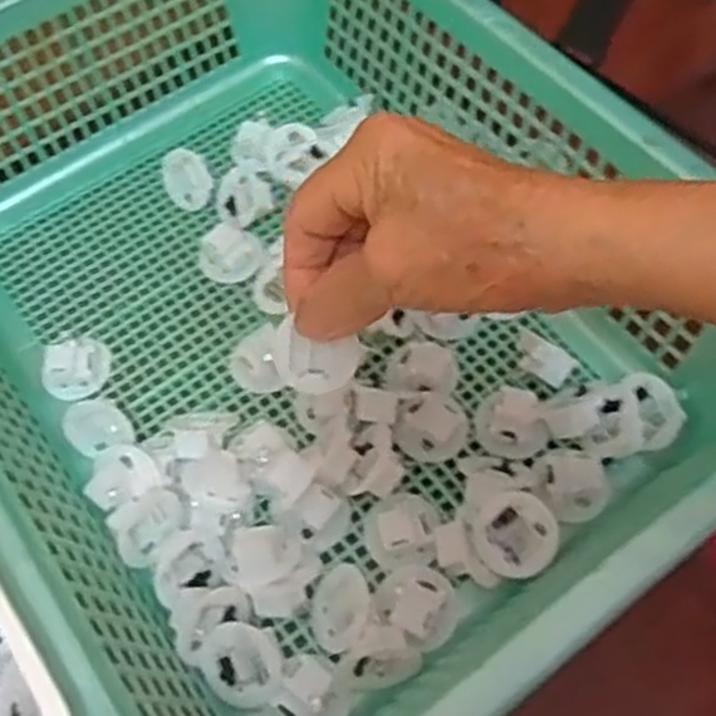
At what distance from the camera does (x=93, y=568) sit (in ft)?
1.083

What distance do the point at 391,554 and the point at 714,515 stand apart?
0.445 ft

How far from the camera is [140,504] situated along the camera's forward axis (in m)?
0.376

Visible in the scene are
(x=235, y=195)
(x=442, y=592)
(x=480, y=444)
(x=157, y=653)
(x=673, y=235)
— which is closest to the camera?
(x=673, y=235)

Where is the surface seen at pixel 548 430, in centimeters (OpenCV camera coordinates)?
(8.4, 3.1, 39.8)

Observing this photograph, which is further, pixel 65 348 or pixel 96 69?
pixel 96 69

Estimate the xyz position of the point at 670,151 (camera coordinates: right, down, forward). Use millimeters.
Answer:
(126, -83, 358)

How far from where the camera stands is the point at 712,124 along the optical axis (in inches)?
40.01

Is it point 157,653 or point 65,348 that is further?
point 65,348

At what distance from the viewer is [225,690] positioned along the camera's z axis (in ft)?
1.148

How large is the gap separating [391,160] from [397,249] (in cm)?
3.0

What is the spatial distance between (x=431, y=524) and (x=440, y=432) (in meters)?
0.042

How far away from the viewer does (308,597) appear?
0.369m

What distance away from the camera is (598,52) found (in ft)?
1.793

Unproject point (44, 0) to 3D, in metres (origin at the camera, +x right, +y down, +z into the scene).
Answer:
(-0.156, -0.178, 0.432)

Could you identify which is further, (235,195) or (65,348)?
(235,195)

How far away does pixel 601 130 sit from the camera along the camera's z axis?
374 millimetres

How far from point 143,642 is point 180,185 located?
242mm

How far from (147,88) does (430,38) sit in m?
0.166

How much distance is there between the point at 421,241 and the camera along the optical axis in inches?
10.67

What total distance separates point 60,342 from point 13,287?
0.195ft

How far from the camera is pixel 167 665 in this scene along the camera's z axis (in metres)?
0.328

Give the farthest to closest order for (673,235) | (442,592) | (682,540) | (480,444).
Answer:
(480,444) → (442,592) → (682,540) → (673,235)
